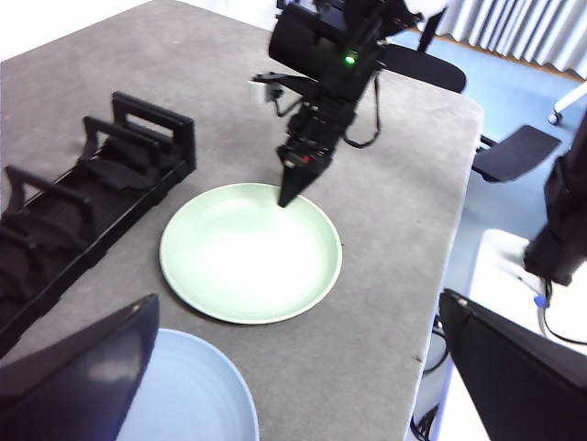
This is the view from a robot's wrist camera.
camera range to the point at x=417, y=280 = 0.498 metres
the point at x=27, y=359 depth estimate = 0.089 metres
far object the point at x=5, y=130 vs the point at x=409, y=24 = the point at x=5, y=130
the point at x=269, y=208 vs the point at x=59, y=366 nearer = the point at x=59, y=366
